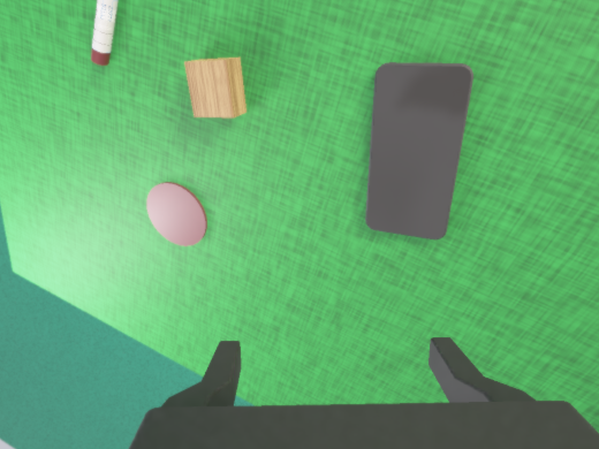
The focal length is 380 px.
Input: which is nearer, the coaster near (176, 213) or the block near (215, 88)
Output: The block
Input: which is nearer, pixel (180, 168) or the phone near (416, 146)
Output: The phone near (416, 146)
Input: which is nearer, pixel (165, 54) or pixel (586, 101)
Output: Pixel (586, 101)
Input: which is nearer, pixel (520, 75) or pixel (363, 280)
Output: Pixel (520, 75)
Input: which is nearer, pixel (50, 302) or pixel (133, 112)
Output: Pixel (133, 112)
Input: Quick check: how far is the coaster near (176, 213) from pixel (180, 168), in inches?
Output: 2.4 inches
